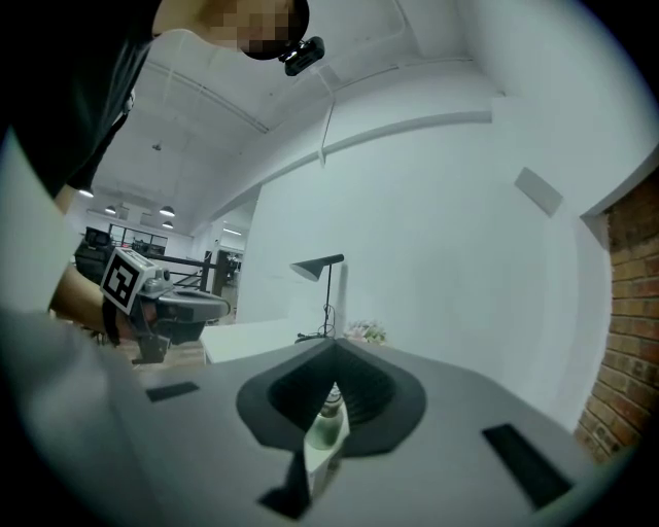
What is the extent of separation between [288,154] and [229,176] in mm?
2509

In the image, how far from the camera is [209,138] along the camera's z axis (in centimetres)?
223.6

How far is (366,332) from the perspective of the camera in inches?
21.80

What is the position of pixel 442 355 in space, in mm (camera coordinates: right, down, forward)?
(460, 403, 526)

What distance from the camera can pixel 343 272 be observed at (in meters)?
0.894

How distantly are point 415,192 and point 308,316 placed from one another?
971 mm

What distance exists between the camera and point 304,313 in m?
1.007

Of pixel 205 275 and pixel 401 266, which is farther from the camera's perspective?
pixel 205 275

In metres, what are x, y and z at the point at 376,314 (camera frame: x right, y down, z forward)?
(0.209, 0.264, 0.739)

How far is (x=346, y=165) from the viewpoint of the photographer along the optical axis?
3.400 feet

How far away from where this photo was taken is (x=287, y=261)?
120.0cm

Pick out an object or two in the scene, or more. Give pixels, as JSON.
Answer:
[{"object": "bottle", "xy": [327, 419]}]

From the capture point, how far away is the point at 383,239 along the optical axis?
789 mm

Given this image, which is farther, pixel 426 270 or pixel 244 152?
pixel 244 152

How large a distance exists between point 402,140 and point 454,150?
13.54 inches

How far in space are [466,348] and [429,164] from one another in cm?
92.5

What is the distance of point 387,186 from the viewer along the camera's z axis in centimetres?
82.5
